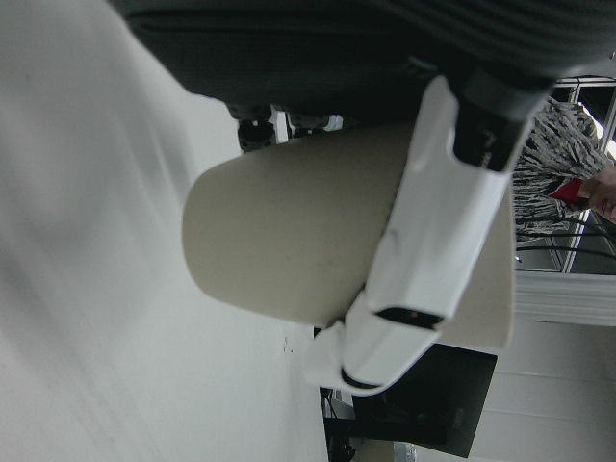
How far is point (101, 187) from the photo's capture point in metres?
0.215

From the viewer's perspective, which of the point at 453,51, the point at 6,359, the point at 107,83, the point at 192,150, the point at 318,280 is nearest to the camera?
the point at 453,51

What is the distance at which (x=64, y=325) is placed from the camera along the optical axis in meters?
0.192

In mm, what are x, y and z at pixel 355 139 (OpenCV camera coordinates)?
(12, -24, 117)

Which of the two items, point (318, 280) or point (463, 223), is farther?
point (318, 280)

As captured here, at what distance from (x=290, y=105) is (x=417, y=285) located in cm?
4.8

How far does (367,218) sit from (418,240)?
0.027 m

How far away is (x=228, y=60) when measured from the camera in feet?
0.270

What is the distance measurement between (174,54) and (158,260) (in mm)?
200

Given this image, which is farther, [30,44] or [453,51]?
[30,44]

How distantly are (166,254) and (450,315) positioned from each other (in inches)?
8.71

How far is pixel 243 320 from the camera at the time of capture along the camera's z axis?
409 millimetres

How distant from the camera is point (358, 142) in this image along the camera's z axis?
11.5cm

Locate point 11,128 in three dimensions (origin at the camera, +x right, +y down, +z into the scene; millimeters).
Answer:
(-111, -37, 165)

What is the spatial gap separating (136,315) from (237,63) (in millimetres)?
196

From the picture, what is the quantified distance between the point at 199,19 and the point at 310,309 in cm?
7.6

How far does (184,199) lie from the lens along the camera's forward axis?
0.291 meters

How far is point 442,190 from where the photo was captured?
0.250 feet

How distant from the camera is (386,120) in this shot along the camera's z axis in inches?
4.35

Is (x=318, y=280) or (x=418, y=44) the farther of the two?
(x=318, y=280)

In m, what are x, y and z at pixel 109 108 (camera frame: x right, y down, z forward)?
(-0.098, -0.059, 0.218)

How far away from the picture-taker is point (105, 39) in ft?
0.698

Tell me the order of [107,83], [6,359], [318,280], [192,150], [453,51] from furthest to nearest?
[192,150] > [107,83] > [6,359] > [318,280] > [453,51]
